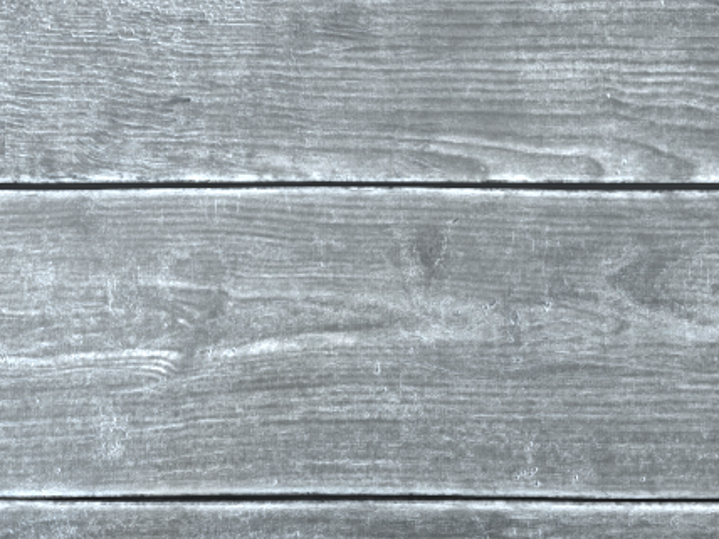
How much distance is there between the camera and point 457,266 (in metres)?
0.84

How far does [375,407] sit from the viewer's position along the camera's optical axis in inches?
33.2

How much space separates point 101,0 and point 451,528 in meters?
0.36

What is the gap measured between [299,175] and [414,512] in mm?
197

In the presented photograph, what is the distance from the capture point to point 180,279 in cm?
85

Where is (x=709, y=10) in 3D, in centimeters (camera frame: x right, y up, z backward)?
(20, 15, -82)

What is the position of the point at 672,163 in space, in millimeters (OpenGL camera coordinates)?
(176, 59, -823)

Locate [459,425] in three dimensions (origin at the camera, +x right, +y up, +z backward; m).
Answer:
(0.06, -0.09, -0.84)

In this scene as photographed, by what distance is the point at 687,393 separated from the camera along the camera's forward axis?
83 centimetres

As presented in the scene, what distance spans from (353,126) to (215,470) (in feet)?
0.67

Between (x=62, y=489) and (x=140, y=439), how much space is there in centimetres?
5

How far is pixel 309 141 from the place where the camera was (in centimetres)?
85

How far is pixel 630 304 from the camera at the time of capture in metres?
0.83

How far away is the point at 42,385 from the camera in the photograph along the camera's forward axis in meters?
0.86

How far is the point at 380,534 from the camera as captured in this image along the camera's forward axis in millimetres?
845

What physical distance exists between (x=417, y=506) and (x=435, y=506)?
1cm

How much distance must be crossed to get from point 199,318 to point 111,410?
70mm

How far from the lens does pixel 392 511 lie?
2.77ft
